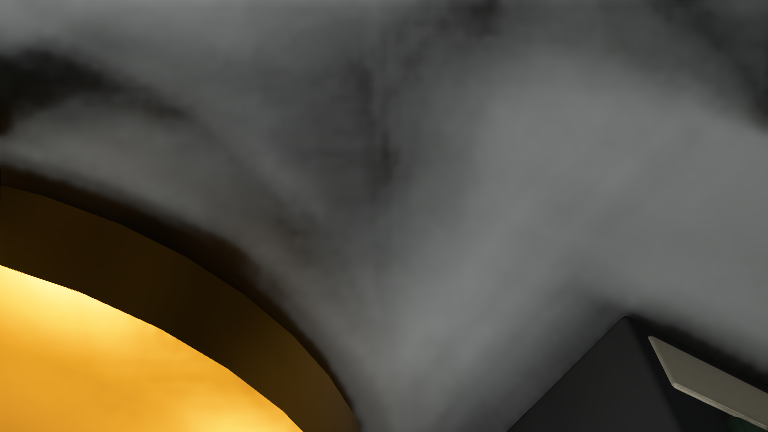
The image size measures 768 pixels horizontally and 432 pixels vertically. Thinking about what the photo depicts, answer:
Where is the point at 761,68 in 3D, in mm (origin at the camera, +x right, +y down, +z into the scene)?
(81, -32, 147)

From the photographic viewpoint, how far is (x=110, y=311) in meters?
0.138

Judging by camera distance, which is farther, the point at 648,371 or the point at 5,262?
the point at 648,371

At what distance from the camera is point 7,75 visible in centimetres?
14.5

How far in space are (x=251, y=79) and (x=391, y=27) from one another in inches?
1.26

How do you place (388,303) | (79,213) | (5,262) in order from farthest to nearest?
(388,303), (79,213), (5,262)

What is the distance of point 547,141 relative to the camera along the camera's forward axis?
0.155 m

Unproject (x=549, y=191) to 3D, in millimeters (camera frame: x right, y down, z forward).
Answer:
(39, -6, 163)

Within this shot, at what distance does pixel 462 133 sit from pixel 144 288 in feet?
0.254

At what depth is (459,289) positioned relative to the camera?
17.8 centimetres

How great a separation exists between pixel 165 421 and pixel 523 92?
4.20 inches

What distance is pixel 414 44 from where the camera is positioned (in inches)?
5.62

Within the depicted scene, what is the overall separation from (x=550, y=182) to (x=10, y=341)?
0.122 metres

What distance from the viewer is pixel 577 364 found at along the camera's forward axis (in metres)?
0.190

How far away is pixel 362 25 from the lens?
140 millimetres

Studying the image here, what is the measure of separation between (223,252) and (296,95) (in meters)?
0.047

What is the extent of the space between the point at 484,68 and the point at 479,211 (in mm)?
36

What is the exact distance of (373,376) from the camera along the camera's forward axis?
19.4 centimetres

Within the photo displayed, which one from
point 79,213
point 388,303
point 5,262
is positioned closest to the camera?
point 5,262

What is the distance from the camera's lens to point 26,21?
0.455 ft

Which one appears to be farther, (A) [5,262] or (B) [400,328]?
(B) [400,328]

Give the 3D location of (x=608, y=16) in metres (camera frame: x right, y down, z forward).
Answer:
(0.046, -0.041, 0.140)

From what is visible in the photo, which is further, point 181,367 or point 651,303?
point 651,303
